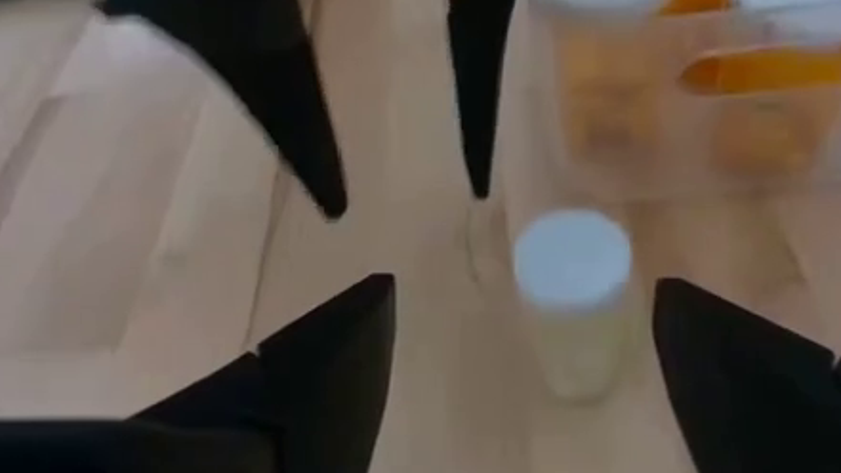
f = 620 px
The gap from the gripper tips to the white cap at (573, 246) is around 3.7 centimeters.
